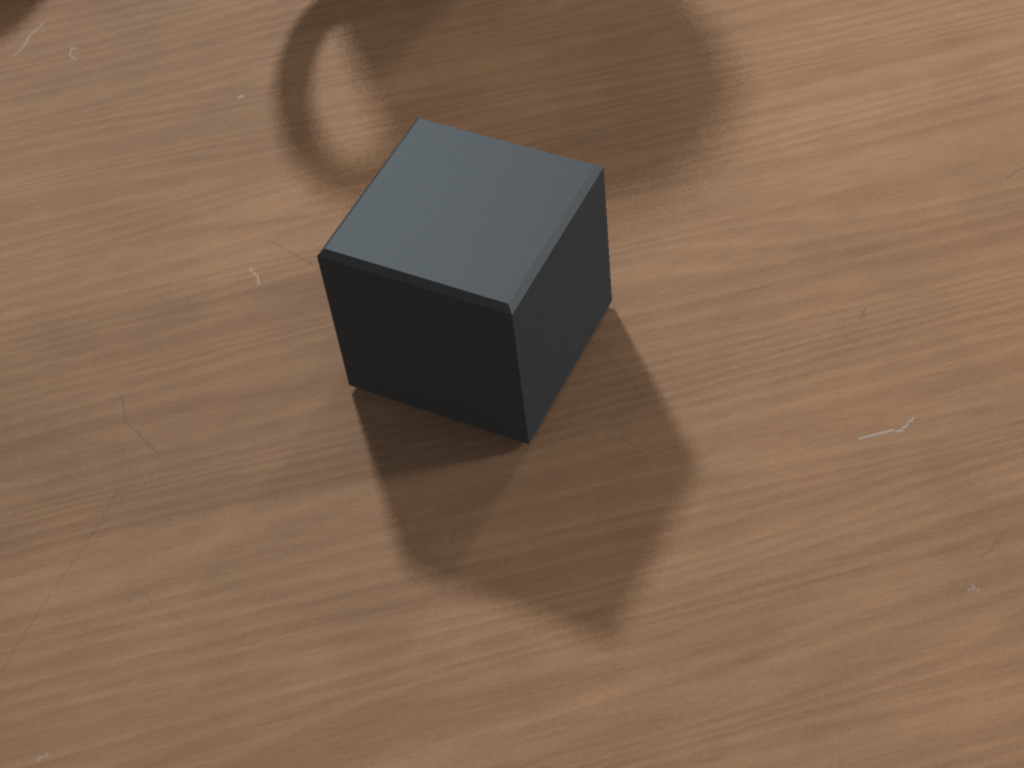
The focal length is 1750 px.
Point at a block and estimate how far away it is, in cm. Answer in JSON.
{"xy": [470, 277], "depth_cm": 37.5}
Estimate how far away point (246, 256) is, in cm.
45.3
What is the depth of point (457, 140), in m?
0.40
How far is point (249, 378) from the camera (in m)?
0.43
